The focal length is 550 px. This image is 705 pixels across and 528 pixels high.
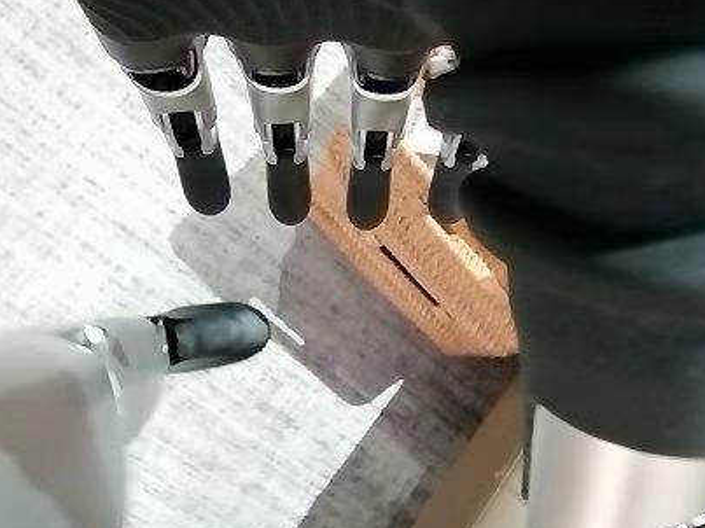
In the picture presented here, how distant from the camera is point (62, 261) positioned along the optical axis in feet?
1.789

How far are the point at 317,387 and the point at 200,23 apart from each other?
54.9cm

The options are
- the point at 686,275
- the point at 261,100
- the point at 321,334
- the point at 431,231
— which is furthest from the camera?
the point at 321,334

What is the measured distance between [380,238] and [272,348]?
0.176 meters

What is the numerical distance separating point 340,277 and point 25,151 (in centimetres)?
35.5

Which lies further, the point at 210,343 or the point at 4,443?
the point at 210,343

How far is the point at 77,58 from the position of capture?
582 mm

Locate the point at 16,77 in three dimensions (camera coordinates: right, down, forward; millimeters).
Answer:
(-342, -188, 560)

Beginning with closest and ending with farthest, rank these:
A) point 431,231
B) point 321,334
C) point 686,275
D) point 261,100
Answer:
point 686,275 → point 261,100 → point 431,231 → point 321,334

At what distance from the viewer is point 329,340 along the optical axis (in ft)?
2.044

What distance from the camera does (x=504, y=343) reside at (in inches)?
20.93

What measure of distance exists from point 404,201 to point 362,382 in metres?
0.251

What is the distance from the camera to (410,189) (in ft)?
1.473

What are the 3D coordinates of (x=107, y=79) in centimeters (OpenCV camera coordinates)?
(-26.0, -19.4, 58.7)

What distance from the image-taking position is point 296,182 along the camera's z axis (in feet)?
0.608

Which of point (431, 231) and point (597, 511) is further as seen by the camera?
point (431, 231)

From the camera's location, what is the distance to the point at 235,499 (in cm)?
56.1

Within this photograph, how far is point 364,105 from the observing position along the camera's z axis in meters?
0.150

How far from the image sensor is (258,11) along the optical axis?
8.5 cm

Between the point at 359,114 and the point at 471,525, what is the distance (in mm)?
380

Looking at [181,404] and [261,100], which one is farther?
[181,404]

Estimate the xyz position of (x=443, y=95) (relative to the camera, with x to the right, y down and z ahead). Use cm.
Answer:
(1.0, -1.9, 6.5)

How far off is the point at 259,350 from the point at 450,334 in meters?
0.211
